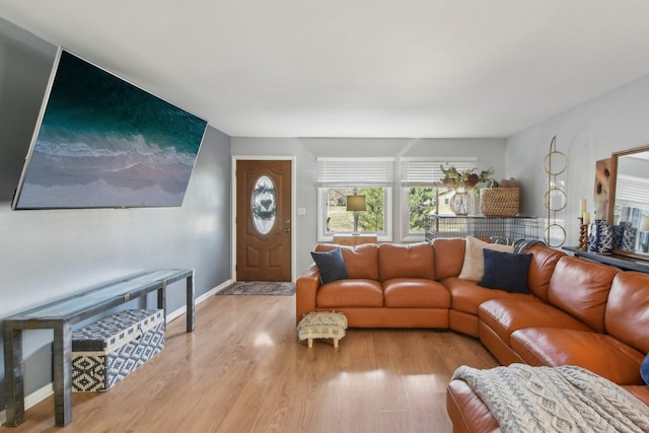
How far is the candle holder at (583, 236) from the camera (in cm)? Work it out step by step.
Endpoints: (583, 217), (583, 250)
True size ~ 33.1 cm
Apparent size = 250 - 217 = 33 px
Focal length ~ 330 px
Distance = focal length * true size / apparent size = 330 * 33.1 / 33 = 331.0 cm
